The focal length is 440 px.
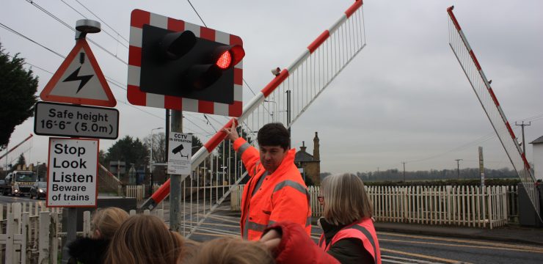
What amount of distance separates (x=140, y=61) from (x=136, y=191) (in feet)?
113

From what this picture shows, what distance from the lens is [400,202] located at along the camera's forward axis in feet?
54.5

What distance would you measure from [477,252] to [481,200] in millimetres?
5398

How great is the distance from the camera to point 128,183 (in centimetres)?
4650

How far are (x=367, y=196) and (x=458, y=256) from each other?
7994mm

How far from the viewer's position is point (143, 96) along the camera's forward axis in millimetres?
3402

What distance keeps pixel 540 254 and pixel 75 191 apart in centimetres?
1020

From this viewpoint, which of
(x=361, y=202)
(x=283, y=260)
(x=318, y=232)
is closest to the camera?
(x=283, y=260)

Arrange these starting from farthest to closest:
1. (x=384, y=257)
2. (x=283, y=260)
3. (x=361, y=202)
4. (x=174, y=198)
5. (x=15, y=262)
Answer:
(x=384, y=257), (x=15, y=262), (x=174, y=198), (x=361, y=202), (x=283, y=260)

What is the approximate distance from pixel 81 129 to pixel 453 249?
30.6 ft

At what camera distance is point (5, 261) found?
5.26 m

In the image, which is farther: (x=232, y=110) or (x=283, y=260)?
(x=232, y=110)

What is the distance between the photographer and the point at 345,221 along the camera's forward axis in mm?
2305

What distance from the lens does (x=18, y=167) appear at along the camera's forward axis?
74.6 meters

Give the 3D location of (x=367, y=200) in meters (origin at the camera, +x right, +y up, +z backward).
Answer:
(0.52, -0.37, -2.41)

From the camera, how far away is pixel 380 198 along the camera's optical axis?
706 inches

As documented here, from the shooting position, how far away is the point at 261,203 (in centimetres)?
276

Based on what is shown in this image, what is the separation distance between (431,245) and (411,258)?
2.33 meters

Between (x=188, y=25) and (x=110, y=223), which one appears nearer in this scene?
(x=110, y=223)

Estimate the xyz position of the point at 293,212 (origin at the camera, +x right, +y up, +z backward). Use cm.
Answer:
(13, -45, -251)

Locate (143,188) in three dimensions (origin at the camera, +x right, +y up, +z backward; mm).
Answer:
(-10865, -4763, -37750)

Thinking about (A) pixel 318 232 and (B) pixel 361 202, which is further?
(A) pixel 318 232

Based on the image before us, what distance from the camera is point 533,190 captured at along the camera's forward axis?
44.0ft
